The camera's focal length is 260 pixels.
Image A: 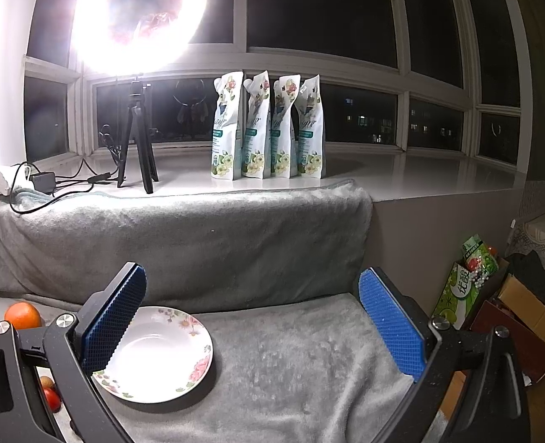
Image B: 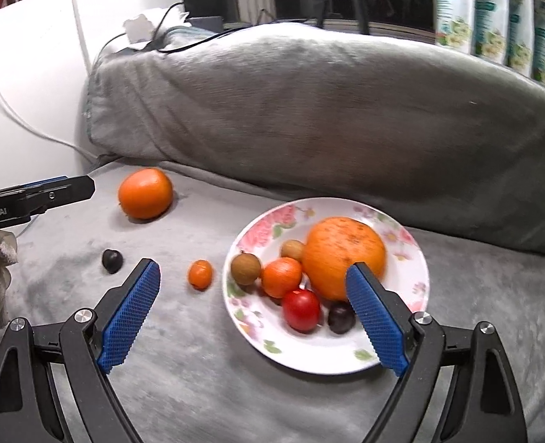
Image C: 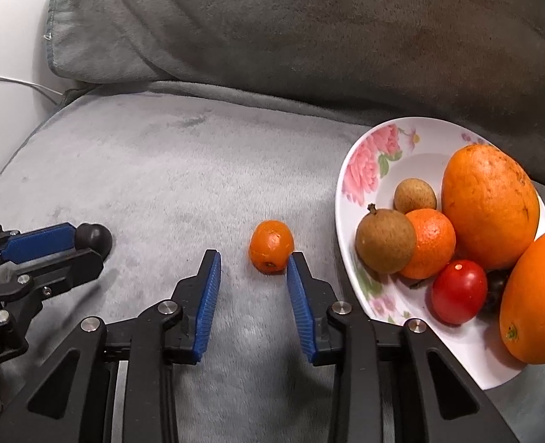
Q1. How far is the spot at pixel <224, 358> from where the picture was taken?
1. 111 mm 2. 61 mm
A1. 1

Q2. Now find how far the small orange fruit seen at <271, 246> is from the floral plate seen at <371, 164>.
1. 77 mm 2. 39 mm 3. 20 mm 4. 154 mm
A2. 1

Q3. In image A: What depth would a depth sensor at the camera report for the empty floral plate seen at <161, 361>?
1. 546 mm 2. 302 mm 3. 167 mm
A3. 2

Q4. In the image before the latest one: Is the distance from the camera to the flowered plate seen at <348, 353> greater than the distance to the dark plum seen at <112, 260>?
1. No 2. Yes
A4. 1

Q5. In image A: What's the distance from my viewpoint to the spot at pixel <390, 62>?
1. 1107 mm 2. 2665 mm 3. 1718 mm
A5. 1

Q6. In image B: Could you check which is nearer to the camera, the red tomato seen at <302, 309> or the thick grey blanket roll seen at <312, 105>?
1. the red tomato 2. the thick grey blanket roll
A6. 1

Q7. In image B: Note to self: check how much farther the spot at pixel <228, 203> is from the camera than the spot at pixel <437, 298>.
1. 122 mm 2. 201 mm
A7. 1

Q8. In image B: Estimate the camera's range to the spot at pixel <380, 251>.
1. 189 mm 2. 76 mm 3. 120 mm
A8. 1

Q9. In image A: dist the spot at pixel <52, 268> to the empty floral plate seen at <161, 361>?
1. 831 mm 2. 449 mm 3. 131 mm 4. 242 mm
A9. 4

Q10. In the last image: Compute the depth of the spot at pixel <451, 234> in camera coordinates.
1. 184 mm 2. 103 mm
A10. 2

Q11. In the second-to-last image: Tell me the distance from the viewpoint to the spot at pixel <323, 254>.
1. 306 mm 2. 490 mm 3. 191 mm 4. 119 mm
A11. 3

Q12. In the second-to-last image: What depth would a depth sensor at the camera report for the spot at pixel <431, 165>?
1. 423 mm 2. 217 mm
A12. 2

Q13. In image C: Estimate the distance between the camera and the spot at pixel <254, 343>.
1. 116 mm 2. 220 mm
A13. 1

